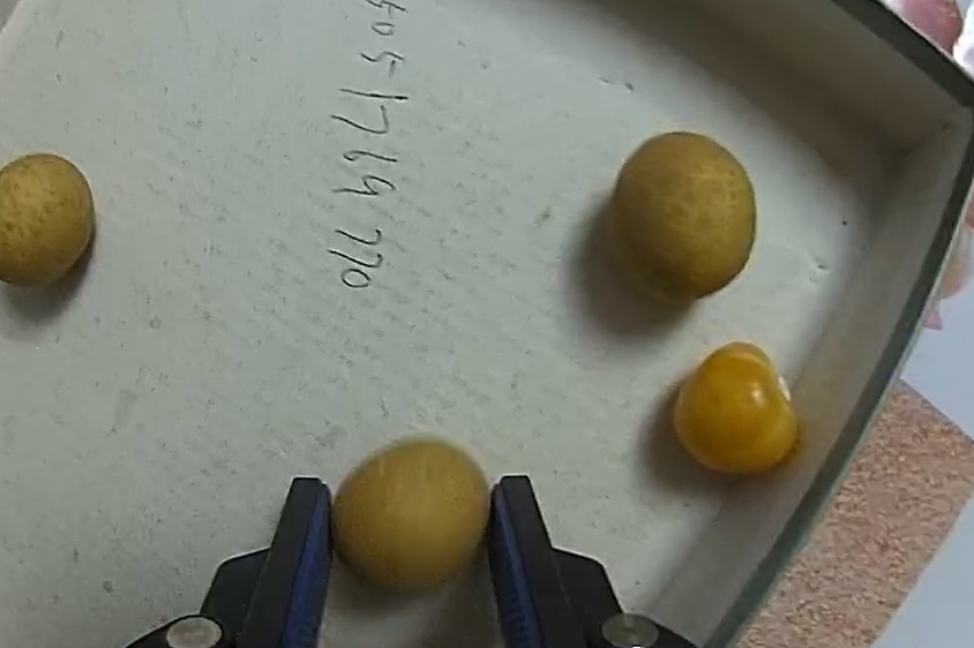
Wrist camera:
- Does the pale round fruit @ (413, 505) measure less than 0.06 metres from side to side?
- Yes.
- camera to the pale round fruit @ (413, 505) distance pls
Roughly is fine.
- 0.11 metres.
